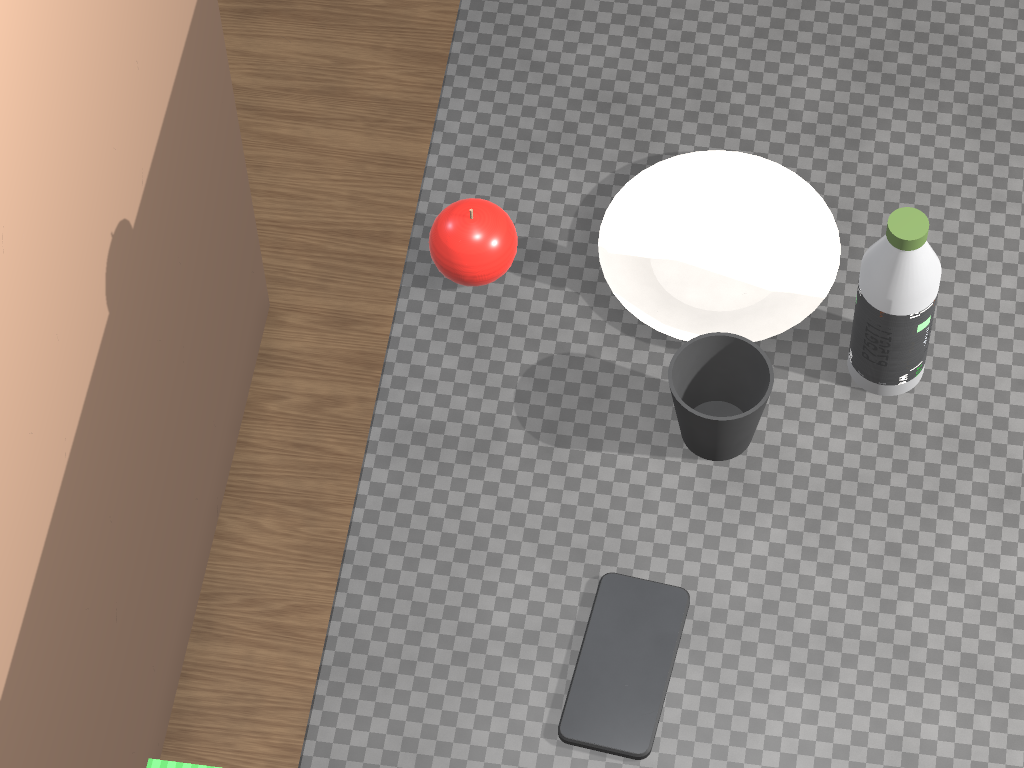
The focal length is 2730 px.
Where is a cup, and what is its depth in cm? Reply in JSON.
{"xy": [719, 393], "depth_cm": 209.8}
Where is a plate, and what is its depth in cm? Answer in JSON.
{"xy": [719, 246], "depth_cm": 218.6}
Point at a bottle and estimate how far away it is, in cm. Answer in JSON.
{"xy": [895, 307], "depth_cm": 200.9}
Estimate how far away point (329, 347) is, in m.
3.041
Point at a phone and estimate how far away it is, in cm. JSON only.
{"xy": [624, 666], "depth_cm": 197.6}
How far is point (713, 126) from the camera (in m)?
2.259
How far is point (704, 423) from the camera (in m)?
2.020
